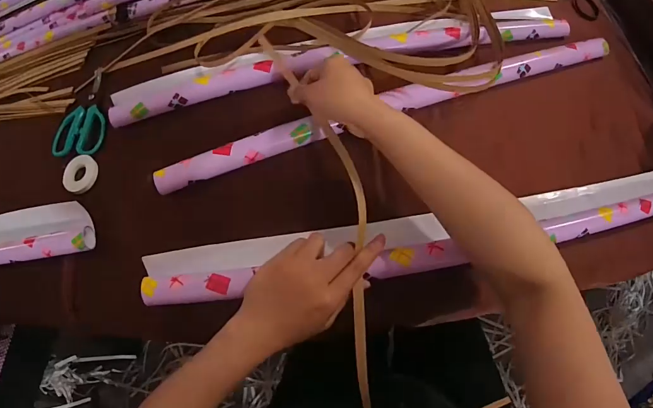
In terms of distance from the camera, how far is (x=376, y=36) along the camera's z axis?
1.560ft

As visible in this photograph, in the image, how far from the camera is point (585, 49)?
470mm

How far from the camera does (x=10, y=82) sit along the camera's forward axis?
520mm

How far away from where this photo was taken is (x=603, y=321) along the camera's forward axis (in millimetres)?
1018

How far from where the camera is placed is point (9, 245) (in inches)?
15.23

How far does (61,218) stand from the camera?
400mm

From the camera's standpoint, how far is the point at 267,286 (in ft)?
1.13

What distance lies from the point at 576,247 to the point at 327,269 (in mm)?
290

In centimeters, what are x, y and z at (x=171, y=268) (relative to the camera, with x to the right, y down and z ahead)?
(-15.9, 6.7, 37.2)

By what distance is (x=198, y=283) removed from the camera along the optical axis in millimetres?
366

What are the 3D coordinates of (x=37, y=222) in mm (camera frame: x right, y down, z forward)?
(-372, 26, 400)

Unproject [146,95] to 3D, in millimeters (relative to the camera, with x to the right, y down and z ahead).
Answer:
(-233, -141, 451)

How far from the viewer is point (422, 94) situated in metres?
0.44

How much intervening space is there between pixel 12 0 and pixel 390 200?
1.00 metres
